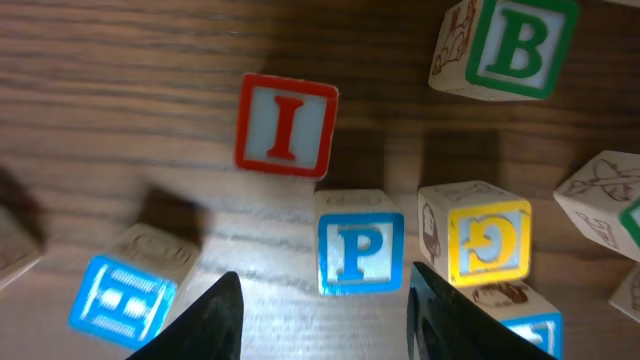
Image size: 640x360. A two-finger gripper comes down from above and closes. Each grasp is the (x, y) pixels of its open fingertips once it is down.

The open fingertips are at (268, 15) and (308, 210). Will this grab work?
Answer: No

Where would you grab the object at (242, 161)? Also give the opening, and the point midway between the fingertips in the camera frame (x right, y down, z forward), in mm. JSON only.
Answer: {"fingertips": [[217, 113], [356, 135]], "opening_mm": 53, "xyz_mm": [-11, -21, 124]}

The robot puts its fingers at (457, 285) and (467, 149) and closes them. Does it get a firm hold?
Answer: Yes

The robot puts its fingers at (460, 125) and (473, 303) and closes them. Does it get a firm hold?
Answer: Yes

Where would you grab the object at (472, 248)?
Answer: [[448, 140], [461, 295]]

